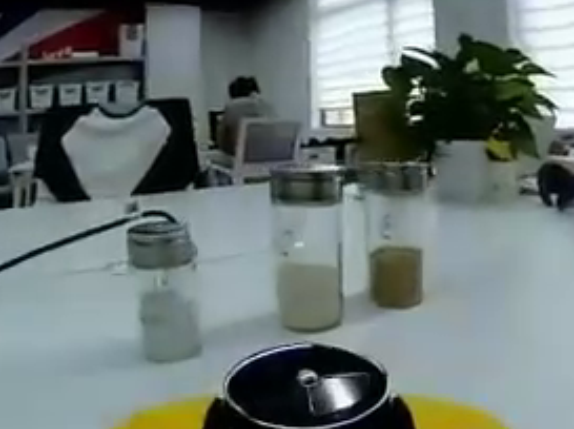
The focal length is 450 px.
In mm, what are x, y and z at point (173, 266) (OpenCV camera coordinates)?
(-74, 33, 278)

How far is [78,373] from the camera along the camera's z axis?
0.260 metres

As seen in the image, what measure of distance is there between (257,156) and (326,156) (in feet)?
3.056

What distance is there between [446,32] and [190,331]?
301.6 centimetres

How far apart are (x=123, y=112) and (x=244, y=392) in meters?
1.210

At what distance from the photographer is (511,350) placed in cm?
27.7

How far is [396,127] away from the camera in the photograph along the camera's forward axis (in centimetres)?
99.9

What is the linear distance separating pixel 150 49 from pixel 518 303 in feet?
17.055

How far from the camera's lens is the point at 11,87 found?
162.30 inches

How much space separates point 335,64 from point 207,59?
190.3 cm

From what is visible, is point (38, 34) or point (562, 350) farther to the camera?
point (38, 34)

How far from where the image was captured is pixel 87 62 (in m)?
4.410

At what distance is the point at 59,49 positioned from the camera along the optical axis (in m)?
4.392

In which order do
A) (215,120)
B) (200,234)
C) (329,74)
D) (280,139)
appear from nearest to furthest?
1. (200,234)
2. (280,139)
3. (215,120)
4. (329,74)

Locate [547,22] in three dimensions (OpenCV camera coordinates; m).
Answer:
(1.511, -1.123, 2.074)

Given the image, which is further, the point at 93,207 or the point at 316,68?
the point at 316,68

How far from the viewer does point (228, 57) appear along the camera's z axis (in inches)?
208.38

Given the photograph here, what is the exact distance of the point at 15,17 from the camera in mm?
4118

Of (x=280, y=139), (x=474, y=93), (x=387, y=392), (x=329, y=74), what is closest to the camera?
(x=387, y=392)

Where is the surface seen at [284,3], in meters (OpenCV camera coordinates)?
(-0.047, -2.396, 4.621)

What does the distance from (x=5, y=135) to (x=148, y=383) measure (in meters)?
5.042

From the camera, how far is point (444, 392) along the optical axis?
0.238 m

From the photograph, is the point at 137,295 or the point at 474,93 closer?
the point at 137,295
